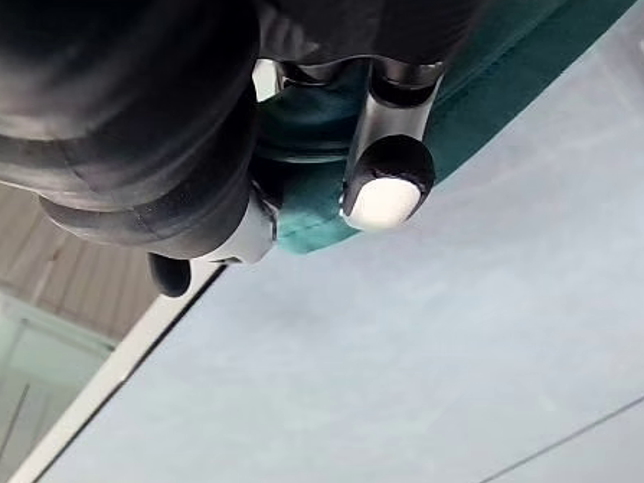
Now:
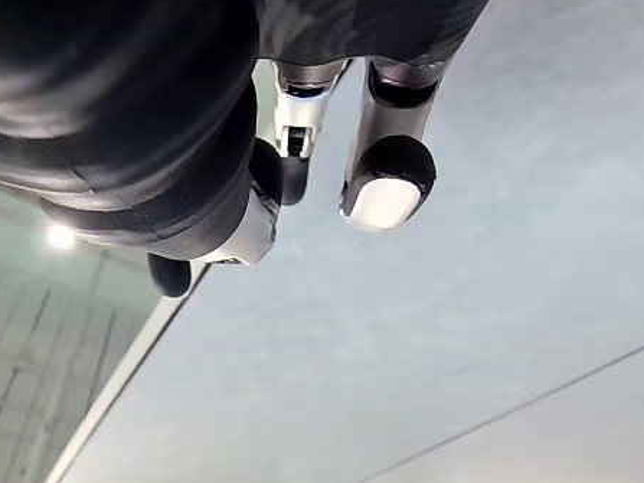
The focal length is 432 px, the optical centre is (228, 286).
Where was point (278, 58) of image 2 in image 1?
on the gripper
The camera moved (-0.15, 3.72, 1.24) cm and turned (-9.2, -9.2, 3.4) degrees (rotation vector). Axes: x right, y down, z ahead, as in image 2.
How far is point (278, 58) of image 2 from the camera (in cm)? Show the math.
In image 1: it moves with the camera, so can't triangulate
Depth ≈ 8.6 cm
